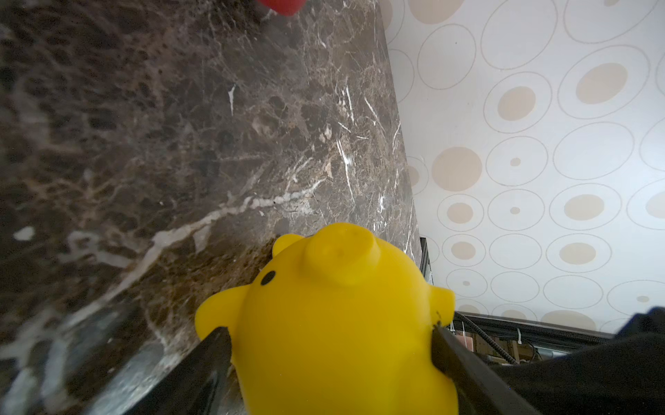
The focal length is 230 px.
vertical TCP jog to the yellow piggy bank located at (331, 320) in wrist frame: up by 2 cm
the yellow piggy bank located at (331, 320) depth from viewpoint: 8 cm
